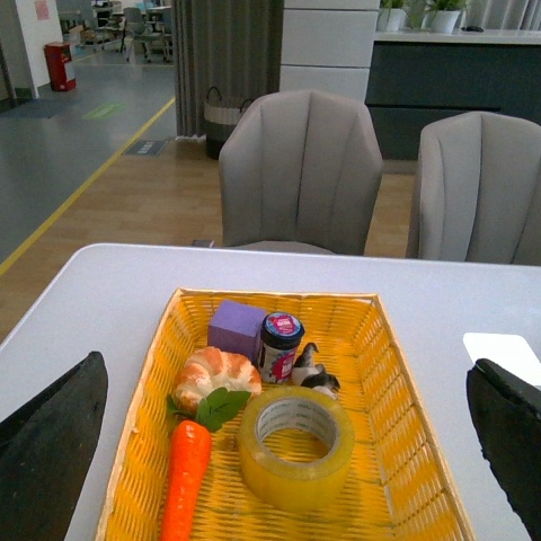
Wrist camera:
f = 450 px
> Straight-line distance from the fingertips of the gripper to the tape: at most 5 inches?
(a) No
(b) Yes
a
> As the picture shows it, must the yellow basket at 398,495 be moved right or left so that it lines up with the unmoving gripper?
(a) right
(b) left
b
